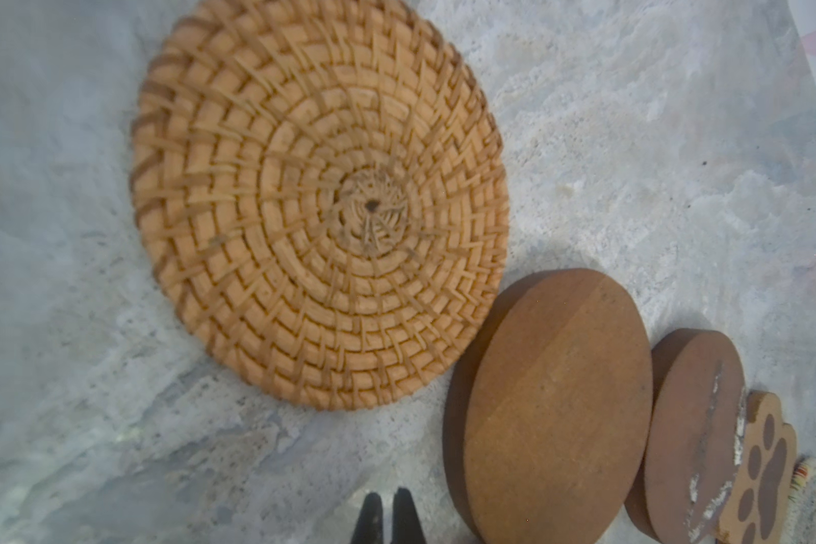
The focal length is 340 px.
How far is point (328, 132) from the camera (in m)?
0.09
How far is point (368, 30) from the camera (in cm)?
8.8
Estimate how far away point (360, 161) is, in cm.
9.0
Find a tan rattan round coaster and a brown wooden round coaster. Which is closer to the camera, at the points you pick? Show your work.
Tan rattan round coaster: pixel (320, 196), depth ≈ 8.6 cm
Brown wooden round coaster: pixel (547, 411), depth ≈ 12.1 cm
Comparison: 8.6 < 12.1
Closer to the camera: tan rattan round coaster
